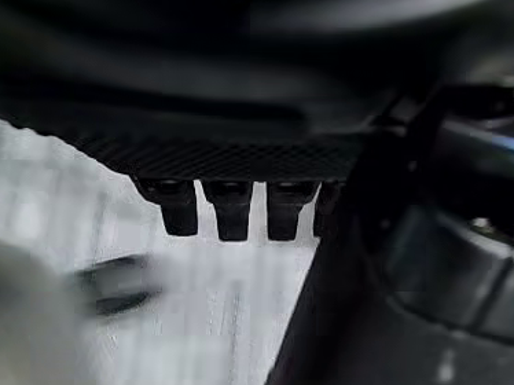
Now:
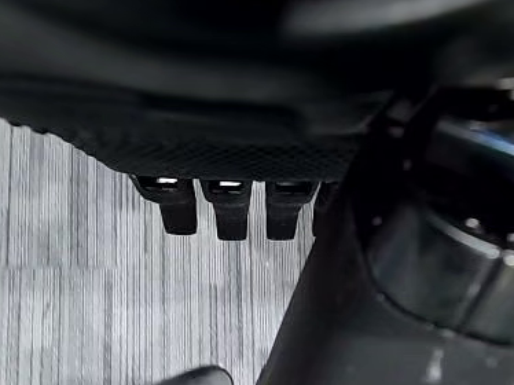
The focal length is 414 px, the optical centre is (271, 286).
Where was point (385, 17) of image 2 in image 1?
on the gripper
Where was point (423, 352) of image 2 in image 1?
on the gripper
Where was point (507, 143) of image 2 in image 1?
on the gripper
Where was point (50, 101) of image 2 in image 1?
on the gripper
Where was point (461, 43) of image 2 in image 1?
on the gripper
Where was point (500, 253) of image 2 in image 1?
on the gripper
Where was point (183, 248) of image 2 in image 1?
hidden
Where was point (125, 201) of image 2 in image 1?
hidden
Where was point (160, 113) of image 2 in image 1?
on the gripper
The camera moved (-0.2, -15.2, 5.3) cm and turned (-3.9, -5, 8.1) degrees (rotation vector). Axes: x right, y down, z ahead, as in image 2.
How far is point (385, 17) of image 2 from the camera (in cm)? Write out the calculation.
Match in image 1: it moves with the camera, so can't triangulate
Depth by eye: about 4.4 cm
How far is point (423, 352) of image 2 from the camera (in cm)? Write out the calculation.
Match in image 1: it moves with the camera, so can't triangulate
Depth by eye: about 5.0 cm
